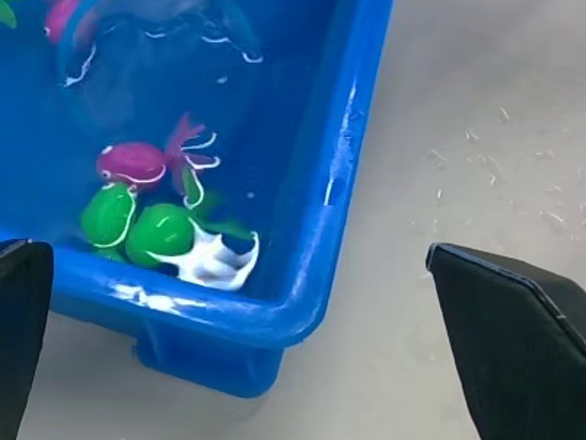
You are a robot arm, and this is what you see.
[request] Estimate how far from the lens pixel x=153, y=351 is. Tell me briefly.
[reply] Depth: 17.1 cm.
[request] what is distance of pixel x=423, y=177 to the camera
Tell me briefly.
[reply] 23.9 cm.
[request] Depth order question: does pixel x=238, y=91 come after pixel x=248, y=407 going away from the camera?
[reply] yes
